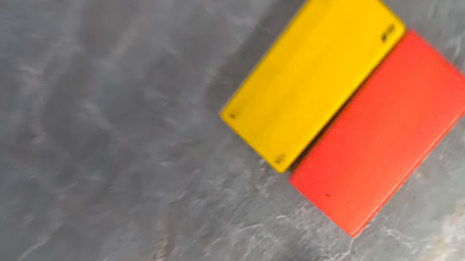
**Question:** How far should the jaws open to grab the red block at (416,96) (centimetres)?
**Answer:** about 3.0 cm

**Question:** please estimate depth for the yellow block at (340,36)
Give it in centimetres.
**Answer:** about 13.5 cm

